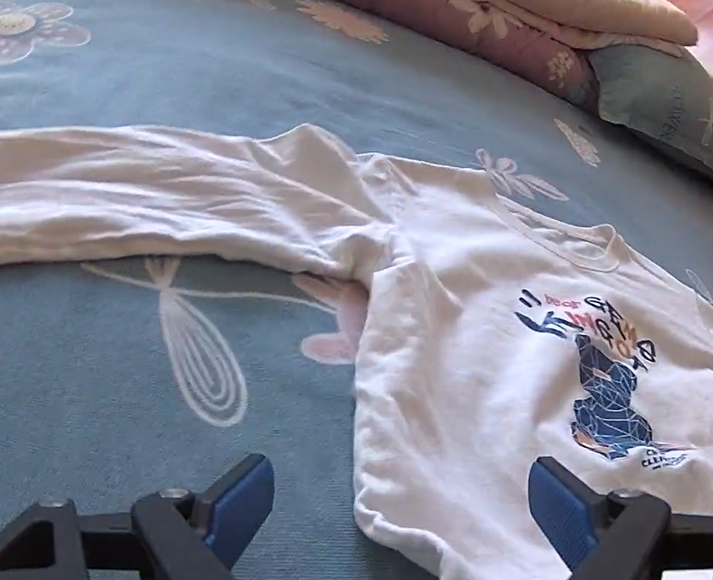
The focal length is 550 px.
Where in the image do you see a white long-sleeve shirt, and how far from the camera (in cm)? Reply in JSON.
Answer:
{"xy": [483, 355], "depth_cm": 32.6}

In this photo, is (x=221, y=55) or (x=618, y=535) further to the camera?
(x=221, y=55)

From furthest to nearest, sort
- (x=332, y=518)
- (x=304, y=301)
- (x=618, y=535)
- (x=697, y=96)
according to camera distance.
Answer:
(x=697, y=96) → (x=304, y=301) → (x=332, y=518) → (x=618, y=535)

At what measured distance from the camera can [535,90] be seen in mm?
914

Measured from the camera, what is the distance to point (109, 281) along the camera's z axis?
0.26m

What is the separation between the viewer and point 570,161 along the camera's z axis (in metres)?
0.68

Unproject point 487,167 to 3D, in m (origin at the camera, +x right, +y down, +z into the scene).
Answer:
(0.133, -0.129, 0.551)

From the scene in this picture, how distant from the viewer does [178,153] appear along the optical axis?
1.094 ft

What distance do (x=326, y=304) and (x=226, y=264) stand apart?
59 mm

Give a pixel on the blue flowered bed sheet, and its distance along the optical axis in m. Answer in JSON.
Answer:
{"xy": [39, 392], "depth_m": 0.202}

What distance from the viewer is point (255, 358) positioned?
0.857 feet

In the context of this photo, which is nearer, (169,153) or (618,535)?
(618,535)

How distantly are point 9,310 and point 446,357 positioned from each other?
0.23 metres

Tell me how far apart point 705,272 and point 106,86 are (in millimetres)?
720

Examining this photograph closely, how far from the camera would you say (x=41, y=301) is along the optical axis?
0.23m

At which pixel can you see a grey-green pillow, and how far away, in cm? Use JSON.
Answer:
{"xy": [668, 110], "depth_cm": 87.2}

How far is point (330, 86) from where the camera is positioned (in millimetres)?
542

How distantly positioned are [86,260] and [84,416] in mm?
89

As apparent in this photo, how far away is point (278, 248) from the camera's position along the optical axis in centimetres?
30.5

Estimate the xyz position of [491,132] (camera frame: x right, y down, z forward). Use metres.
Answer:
(0.158, -0.190, 0.627)
